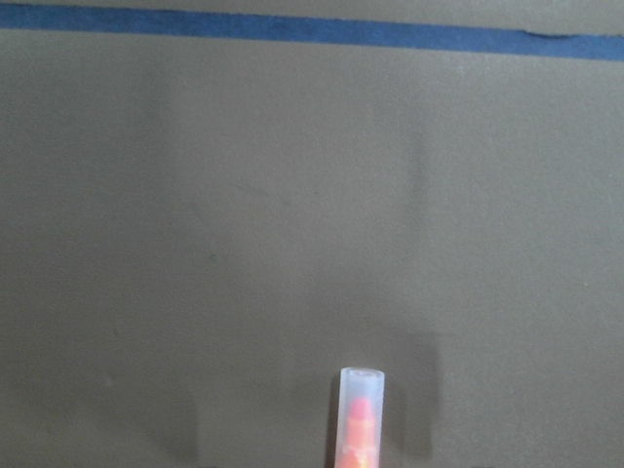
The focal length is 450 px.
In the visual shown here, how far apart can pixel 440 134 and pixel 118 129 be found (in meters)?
0.123

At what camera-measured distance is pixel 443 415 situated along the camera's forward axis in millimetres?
168

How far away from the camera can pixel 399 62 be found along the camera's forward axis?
0.176 m

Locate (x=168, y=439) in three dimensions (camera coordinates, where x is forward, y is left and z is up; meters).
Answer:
(0.166, 0.053, -0.074)

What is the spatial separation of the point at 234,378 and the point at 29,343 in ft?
0.252

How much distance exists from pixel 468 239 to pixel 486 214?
12 millimetres

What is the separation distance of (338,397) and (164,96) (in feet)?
0.431

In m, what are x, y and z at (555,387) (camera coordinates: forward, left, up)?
(0.169, -0.091, -0.056)

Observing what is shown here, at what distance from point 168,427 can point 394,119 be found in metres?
0.143

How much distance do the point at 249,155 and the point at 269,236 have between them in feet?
0.105

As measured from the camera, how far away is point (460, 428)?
0.168m

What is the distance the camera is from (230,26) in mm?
176

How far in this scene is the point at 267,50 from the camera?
0.175m

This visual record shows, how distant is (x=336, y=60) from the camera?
0.576 feet

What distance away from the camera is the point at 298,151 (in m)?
0.173

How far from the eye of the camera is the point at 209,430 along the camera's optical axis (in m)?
0.166

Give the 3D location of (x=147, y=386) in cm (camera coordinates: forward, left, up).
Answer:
(16.7, 6.1, -5.5)

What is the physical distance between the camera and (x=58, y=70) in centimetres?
17.3
